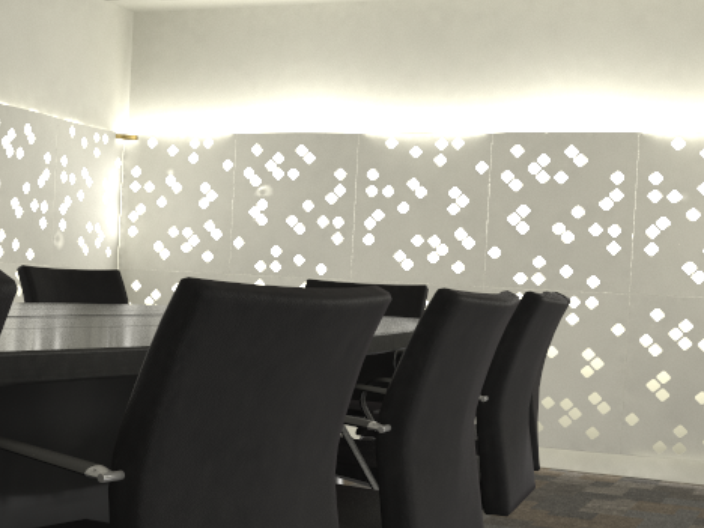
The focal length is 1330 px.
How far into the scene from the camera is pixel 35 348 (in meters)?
1.63

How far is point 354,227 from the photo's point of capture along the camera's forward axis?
597 centimetres

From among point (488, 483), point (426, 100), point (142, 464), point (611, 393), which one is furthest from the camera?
point (426, 100)

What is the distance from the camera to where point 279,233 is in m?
6.10

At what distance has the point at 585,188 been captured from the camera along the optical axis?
5632mm

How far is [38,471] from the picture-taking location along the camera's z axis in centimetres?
206

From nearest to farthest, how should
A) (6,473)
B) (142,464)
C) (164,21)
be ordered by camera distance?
(142,464) → (6,473) → (164,21)

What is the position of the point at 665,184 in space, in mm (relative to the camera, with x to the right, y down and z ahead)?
(1242, -315, 5538)

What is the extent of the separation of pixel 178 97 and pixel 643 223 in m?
2.28

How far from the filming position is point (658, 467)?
5647 millimetres

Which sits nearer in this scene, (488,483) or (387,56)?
(488,483)

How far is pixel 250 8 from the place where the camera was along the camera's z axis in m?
6.32

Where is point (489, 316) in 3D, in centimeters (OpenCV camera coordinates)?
(21, 8, 213)

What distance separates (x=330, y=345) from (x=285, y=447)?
0.43 feet

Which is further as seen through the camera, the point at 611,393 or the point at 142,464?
the point at 611,393

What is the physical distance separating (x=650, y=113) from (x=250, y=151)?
1.74 meters

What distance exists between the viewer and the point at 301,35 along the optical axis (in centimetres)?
623

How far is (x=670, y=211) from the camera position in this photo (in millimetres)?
5523

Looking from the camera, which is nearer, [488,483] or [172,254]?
[488,483]

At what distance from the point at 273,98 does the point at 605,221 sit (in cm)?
166

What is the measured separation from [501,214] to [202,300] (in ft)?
14.6

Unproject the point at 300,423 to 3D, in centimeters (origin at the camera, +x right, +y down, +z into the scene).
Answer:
(-6, 19, 159)

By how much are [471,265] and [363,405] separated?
10.2ft
